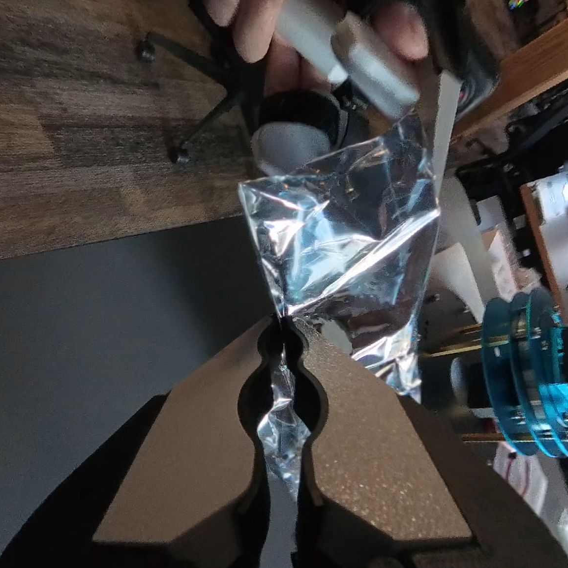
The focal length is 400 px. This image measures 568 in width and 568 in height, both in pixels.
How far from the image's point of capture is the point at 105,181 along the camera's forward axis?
1338mm

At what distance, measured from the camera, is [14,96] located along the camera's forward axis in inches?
49.02

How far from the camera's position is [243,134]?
183.9 cm

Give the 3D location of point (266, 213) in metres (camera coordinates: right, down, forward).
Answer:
(-0.005, -0.020, 0.124)

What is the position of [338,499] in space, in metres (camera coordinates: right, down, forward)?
(0.010, 0.039, 0.065)

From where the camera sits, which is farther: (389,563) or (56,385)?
(56,385)

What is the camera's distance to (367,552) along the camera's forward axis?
0.06m

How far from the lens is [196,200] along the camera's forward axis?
155.5 centimetres

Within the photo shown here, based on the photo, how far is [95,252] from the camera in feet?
0.52

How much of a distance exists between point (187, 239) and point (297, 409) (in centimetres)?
11.0

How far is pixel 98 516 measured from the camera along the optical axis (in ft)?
0.20

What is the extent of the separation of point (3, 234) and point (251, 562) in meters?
1.18

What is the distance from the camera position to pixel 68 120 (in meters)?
1.33

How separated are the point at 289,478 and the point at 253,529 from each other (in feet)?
0.36

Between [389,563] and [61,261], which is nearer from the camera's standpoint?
[389,563]

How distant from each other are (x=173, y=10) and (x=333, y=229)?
80.94 inches

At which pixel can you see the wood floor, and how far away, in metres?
[47,61], 1.360 metres
